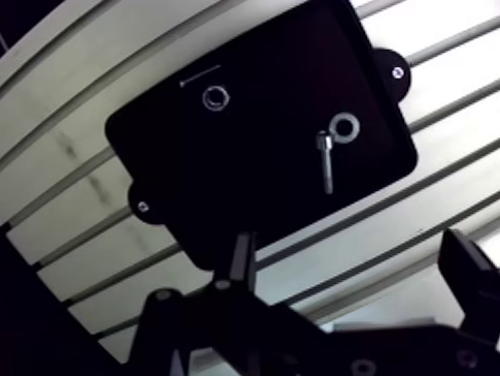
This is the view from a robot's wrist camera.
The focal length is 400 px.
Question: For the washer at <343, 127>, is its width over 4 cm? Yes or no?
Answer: No

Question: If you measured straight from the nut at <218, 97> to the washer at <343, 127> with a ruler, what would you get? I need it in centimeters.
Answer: 9 cm

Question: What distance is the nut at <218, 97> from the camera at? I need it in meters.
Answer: It's about 0.27 m away.

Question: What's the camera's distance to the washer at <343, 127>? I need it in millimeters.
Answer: Close to 290 mm.

